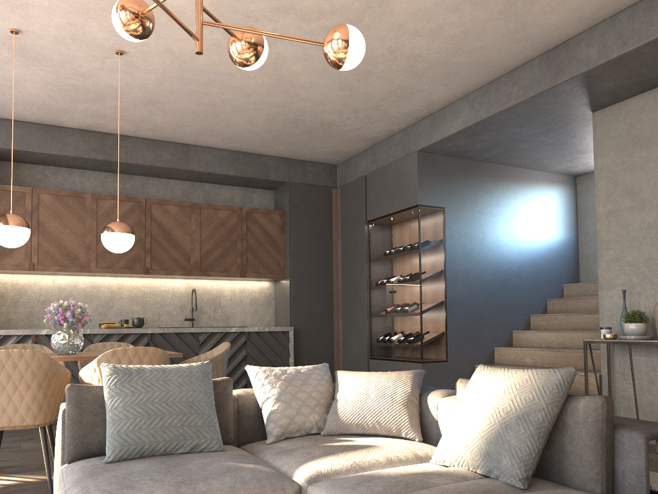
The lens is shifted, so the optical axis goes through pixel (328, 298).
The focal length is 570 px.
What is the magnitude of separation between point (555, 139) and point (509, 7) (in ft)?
6.89

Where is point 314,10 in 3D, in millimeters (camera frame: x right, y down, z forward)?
(-97, -1927, 3796)

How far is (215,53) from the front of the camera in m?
4.38

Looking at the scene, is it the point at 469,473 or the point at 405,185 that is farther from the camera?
the point at 405,185

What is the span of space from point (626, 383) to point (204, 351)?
4.21 metres

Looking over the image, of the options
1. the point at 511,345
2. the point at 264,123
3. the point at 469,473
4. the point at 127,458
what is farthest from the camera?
the point at 511,345

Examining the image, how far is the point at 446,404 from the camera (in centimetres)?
280

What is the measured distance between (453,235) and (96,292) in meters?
4.02

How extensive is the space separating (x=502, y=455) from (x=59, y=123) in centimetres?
559

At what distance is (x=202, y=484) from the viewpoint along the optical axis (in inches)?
84.1

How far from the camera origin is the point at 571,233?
6.89 metres

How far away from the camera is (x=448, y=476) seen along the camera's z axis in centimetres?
210

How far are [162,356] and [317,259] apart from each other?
3.81m

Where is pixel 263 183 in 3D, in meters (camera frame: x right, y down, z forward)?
(-0.83, -1.45, 7.14)

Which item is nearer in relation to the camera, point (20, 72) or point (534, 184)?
point (20, 72)

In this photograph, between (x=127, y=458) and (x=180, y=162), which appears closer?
(x=127, y=458)

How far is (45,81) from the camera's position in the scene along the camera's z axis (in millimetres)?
4827

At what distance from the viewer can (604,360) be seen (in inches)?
187

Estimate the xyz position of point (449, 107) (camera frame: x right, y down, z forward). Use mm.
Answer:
(1150, -1825, 5418)

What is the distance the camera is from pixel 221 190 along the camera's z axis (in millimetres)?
7163

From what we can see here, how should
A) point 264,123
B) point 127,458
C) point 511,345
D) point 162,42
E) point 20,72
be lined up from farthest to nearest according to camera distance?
point 511,345, point 264,123, point 20,72, point 162,42, point 127,458

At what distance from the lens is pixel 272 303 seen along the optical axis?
7.40m

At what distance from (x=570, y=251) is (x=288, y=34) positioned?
4442 millimetres
